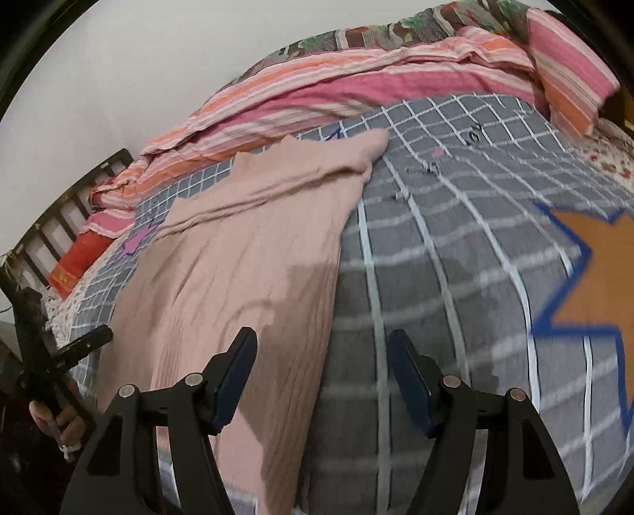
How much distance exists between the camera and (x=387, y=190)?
20.8 centimetres

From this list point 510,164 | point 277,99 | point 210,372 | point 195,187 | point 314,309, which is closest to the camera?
point 210,372

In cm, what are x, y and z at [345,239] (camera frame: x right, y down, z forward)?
(1.7, -2.2, 17.4)

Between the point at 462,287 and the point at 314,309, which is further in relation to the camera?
the point at 314,309

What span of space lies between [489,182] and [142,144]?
1.412 metres

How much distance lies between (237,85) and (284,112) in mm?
200

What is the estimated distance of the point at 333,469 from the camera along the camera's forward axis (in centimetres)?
8.8

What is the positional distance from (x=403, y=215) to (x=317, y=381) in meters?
0.126

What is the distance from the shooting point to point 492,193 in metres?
0.152

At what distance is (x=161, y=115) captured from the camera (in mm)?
754

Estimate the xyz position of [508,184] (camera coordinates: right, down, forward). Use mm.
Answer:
(164, -75, 160)

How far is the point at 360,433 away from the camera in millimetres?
96

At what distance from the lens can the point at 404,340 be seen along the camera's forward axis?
0.321ft

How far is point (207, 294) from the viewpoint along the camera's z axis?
16.9 centimetres

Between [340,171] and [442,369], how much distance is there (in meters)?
0.224

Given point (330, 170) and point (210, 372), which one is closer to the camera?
point (210, 372)

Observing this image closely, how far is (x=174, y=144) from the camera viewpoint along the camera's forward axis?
518 millimetres

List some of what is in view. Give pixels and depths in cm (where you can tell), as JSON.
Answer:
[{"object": "orange star", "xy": [594, 269]}, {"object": "sweater", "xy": [238, 269], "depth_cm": 18.1}]
